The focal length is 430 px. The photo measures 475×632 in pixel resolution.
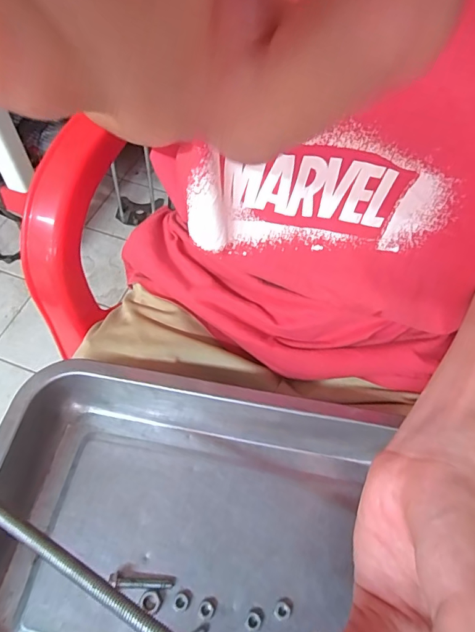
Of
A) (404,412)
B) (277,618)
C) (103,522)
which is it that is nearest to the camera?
(277,618)

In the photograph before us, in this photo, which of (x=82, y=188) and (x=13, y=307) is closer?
(x=82, y=188)

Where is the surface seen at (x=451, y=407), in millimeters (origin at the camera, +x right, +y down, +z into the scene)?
(106, 45, 215)

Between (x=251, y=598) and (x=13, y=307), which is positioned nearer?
(x=251, y=598)

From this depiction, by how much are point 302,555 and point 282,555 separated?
0.046 ft

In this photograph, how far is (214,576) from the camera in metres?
0.29

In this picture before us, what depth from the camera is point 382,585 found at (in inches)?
7.73

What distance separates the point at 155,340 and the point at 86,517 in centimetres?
13.9

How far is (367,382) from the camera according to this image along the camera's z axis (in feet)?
1.22

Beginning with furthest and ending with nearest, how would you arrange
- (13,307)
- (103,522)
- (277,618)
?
(13,307)
(103,522)
(277,618)

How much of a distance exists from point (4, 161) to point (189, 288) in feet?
2.16

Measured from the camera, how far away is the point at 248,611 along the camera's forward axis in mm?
278

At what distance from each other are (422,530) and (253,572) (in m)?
0.16

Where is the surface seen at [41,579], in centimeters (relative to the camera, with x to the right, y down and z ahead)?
(-12.8, 17.3, 28.4)

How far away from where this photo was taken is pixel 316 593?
0.28m

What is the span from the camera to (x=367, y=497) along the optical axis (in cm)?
21.0

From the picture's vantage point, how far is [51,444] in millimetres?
325

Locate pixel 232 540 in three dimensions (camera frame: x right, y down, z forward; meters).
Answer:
(-0.003, 0.156, 0.302)

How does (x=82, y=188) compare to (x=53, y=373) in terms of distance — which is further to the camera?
(x=82, y=188)

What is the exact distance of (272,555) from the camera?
0.975 feet

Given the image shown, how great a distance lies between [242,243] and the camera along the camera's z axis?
30.3 cm

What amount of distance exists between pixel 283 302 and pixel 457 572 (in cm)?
23.2

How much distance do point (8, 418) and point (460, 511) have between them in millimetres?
273
